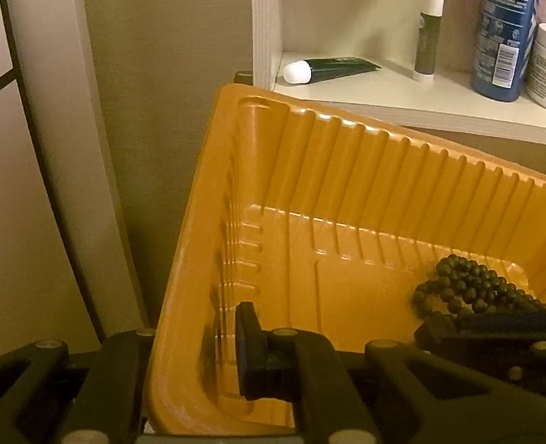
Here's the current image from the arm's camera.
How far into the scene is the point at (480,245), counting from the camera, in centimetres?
In camera coordinates, the point at (480,245) has a depth of 29 cm.

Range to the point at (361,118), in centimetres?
Seen from the camera, the point at (361,118) lies at a depth of 26 cm.

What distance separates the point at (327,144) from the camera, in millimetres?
The range from the camera to the point at (327,144) is 260 mm.

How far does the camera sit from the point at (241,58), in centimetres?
The z-distance from the camera to the point at (241,58) is 36 cm.

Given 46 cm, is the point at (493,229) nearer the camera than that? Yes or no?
yes

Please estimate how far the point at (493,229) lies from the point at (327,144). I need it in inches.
From the point at (493,229) to the point at (327,144) it is 5 in.

